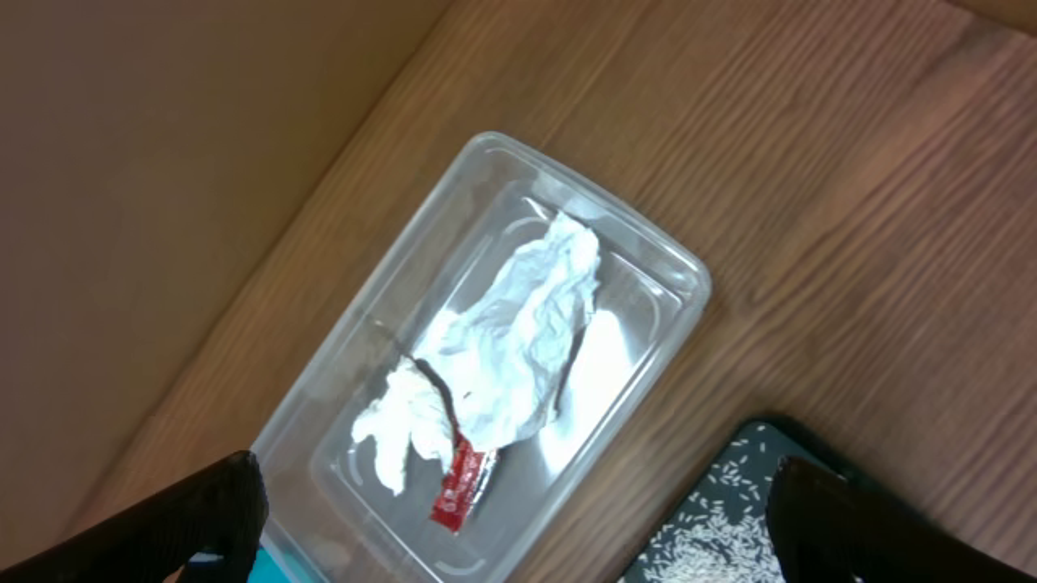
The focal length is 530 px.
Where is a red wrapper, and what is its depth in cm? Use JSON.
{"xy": [465, 480], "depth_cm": 38.7}
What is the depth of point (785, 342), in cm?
37.1
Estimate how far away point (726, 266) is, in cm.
39.0
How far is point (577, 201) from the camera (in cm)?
36.7
